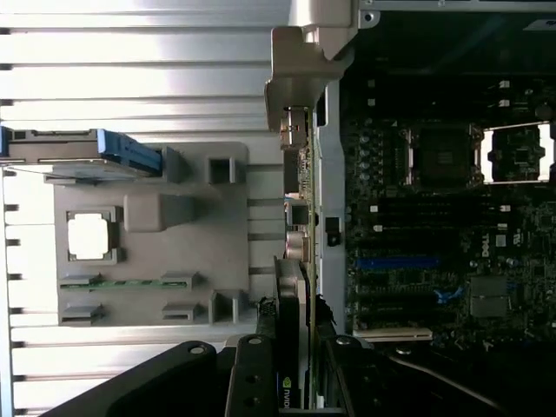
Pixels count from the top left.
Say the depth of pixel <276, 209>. Maybe 39.9 centimetres.
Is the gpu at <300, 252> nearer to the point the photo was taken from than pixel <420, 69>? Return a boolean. True
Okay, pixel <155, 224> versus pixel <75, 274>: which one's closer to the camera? Pixel <155, 224> is closest.
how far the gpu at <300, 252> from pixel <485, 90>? About 35.2 centimetres, straight-line.
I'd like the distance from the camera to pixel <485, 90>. Somewhere near 37.8 centimetres.
